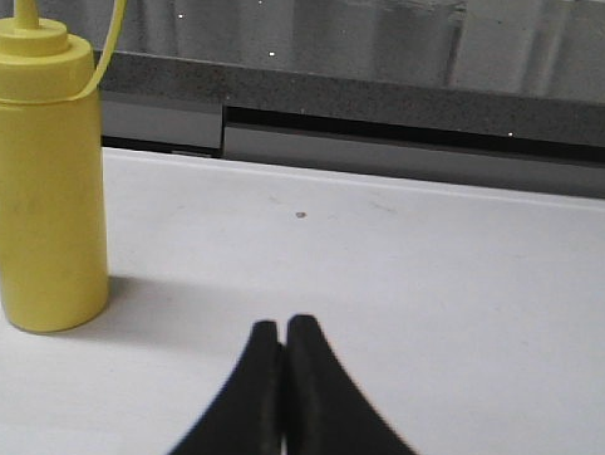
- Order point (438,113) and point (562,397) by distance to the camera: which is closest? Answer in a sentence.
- Comparing point (438,113) and point (562,397), the smaller distance from the camera belongs to point (562,397).
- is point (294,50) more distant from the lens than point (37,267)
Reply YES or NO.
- YES
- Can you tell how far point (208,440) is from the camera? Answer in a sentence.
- The image puts point (208,440) at a depth of 7.7 cm.
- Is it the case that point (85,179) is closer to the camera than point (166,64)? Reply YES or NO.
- YES
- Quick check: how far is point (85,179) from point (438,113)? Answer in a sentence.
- The direct distance between point (85,179) and point (438,113) works out to 33.4 cm.
